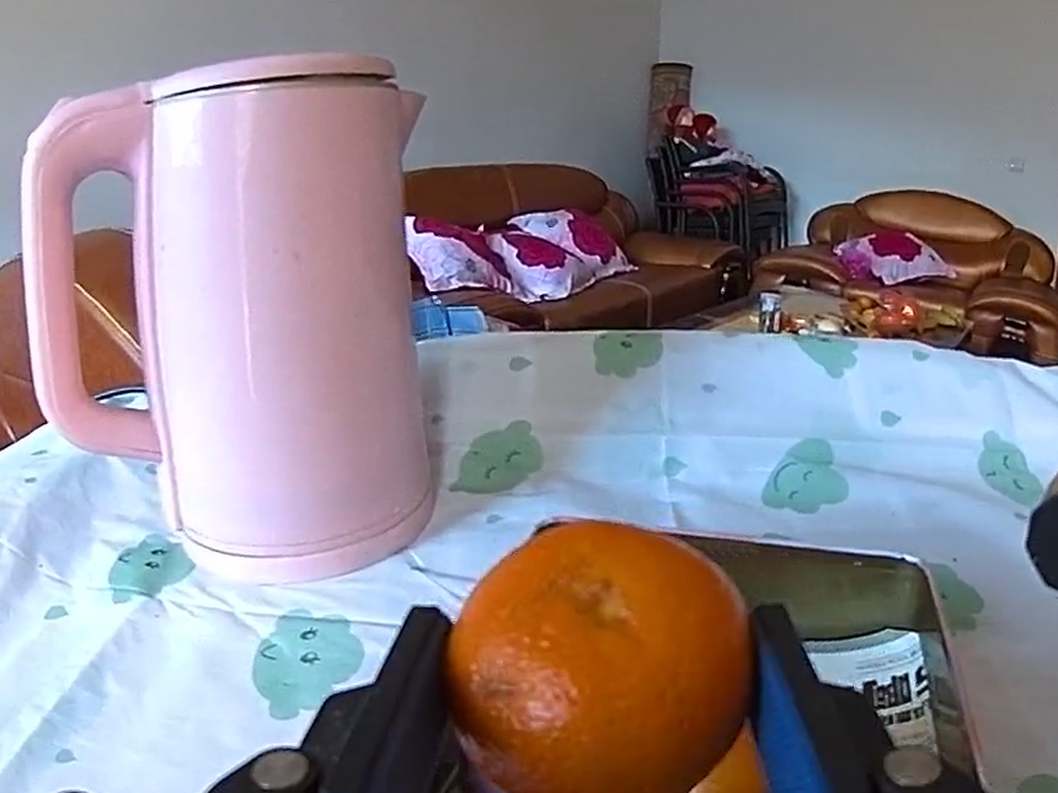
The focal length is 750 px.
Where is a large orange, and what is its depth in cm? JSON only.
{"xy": [600, 670], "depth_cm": 9.5}
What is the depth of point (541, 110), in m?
3.605
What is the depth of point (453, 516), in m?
0.377
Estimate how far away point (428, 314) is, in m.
1.612
